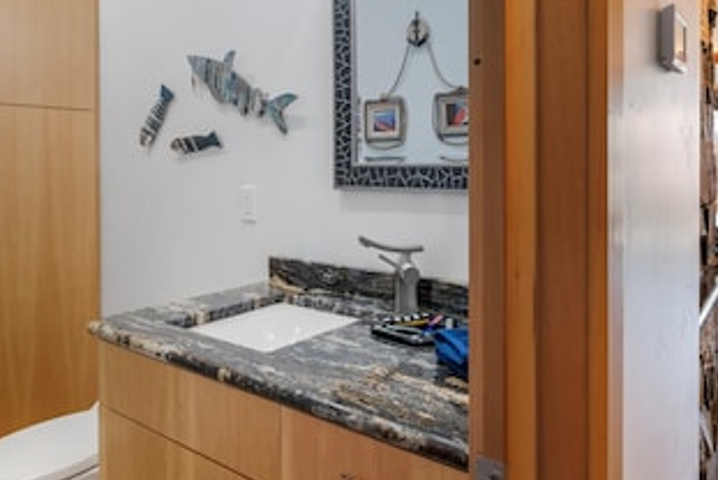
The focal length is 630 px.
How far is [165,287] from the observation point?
2478 mm

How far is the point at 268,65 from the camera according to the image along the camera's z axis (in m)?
2.05

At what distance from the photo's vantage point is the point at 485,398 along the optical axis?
0.67 metres

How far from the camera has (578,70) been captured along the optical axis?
59cm

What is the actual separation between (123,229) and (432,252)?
150 centimetres

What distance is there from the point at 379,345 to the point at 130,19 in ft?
5.99

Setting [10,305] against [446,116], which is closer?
[446,116]

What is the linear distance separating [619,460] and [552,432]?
0.10 meters

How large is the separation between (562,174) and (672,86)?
49 centimetres

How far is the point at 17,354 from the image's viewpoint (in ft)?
8.09

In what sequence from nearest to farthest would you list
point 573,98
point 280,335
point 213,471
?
point 573,98, point 213,471, point 280,335

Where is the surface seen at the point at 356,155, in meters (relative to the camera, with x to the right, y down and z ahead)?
(-0.01, -0.25, 1.85)

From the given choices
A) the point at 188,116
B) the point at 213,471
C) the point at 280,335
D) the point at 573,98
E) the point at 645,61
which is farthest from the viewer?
the point at 188,116

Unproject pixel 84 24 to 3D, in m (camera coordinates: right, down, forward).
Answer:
(-1.16, -0.92, 2.60)

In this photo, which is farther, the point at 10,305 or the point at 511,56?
the point at 10,305

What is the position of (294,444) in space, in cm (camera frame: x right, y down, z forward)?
(-12, 37, 116)

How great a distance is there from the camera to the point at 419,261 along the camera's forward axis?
5.75 feet

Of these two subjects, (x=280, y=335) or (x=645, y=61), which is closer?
(x=645, y=61)

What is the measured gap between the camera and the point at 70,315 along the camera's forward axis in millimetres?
2640

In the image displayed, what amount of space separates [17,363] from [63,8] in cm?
144

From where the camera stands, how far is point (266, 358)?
1315mm

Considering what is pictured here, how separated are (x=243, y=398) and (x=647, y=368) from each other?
29.3 inches

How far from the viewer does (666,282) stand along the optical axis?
3.05ft
